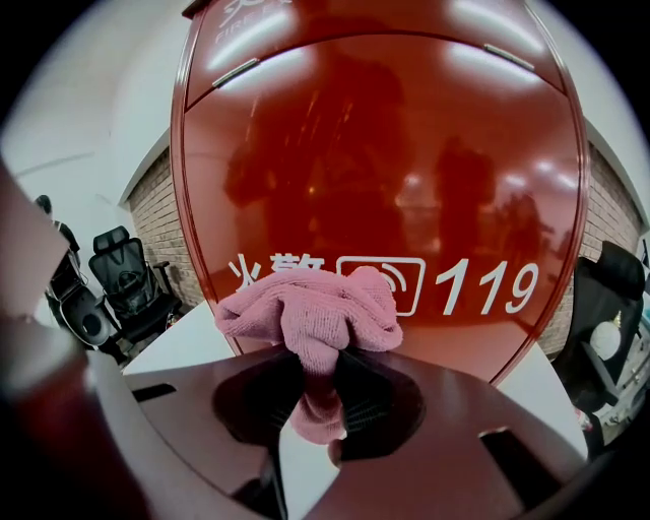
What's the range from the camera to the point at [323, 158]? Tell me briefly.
Somewhere near 2.4 in.
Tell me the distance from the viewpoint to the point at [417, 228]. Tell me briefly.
About 2.4 in from the camera.
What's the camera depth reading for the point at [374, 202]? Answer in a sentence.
It's 2.5 in away.
